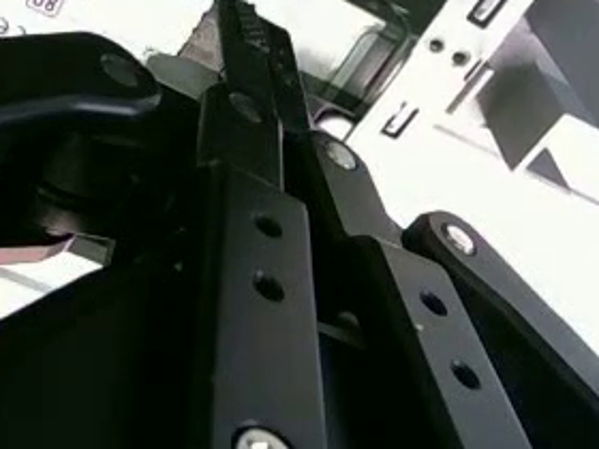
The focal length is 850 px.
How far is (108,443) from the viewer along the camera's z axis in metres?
0.072

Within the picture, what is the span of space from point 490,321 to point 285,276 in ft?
0.109

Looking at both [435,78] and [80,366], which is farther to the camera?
[435,78]

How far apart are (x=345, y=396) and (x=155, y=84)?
5.0cm

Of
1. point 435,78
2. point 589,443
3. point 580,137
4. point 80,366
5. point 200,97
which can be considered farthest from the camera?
point 580,137

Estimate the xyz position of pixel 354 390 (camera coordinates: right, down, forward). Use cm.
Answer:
(0.5, 1.7, 9.3)

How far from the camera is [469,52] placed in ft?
0.700

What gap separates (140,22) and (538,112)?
23.5cm

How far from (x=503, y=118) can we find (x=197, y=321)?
1.180 ft

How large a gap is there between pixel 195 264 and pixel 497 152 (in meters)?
0.379

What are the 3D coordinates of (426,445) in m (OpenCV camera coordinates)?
(0.011, 0.020, 0.082)

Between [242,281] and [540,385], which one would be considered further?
[540,385]

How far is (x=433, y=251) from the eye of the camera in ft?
0.390

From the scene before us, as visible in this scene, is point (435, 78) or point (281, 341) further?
point (435, 78)

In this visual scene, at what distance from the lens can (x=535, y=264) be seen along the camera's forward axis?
500 millimetres

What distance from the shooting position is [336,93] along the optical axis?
0.231 m

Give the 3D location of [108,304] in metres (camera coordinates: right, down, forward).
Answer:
(-0.020, 0.008, 0.086)

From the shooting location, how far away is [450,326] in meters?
0.098

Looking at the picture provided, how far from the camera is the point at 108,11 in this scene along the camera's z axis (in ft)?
0.695

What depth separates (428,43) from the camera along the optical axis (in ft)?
0.695

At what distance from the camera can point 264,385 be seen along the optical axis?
74 mm

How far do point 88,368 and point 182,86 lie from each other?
0.059 meters

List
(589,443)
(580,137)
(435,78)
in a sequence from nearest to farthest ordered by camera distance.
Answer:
(589,443) → (435,78) → (580,137)
